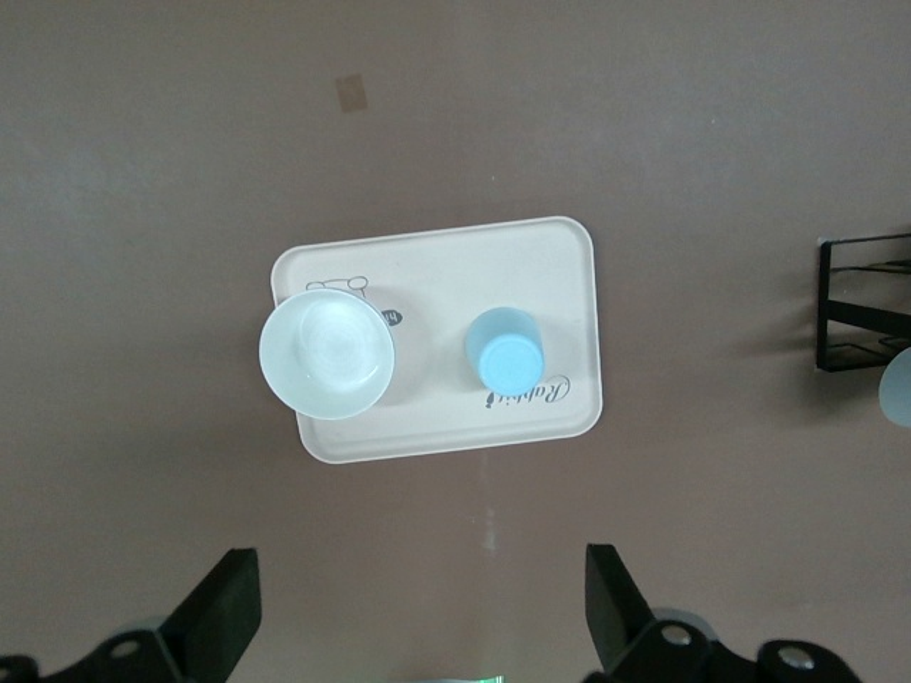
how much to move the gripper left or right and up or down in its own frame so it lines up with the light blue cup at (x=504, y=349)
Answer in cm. 4.7 to the right, 3.5 up
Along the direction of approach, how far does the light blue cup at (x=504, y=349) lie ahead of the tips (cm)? 29.9
